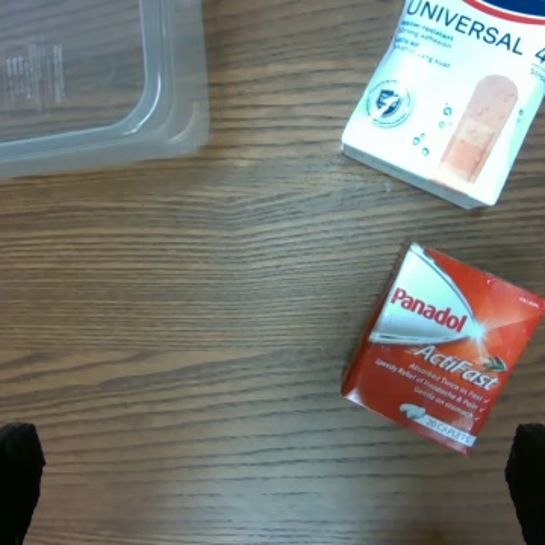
If the photo were rotated 360 degrees, which side would the box at 456,323 end up on, right or left?
Answer:
Right.
Where would you grab the box at 456,323, its right or left side, to pull it in toward the middle of the image?
Answer:
Left.
